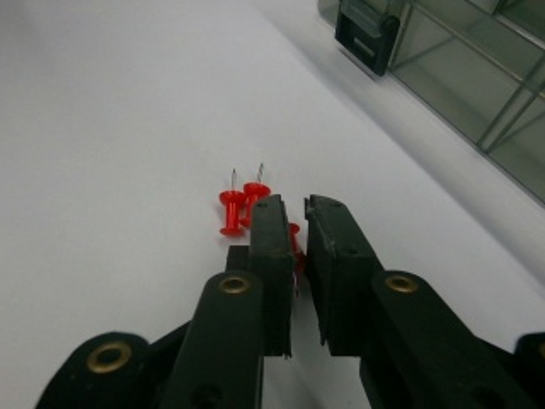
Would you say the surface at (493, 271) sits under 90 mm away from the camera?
No.
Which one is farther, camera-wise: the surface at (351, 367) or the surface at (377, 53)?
Out of the surface at (351, 367) and the surface at (377, 53), the one further from the camera is the surface at (377, 53).
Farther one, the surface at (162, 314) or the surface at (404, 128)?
Of the surface at (162, 314) and the surface at (404, 128), the more distant from the viewpoint is the surface at (404, 128).
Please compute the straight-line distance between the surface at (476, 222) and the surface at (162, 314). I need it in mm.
Measured point to point, the surface at (476, 222) and the surface at (162, 314) are 100 mm apart.
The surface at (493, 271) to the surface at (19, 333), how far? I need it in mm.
The direct distance between the surface at (493, 271) and the surface at (19, 333) works out to 139 mm.
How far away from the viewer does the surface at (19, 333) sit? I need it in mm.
The camera is separated from the surface at (19, 333) by 104 mm.
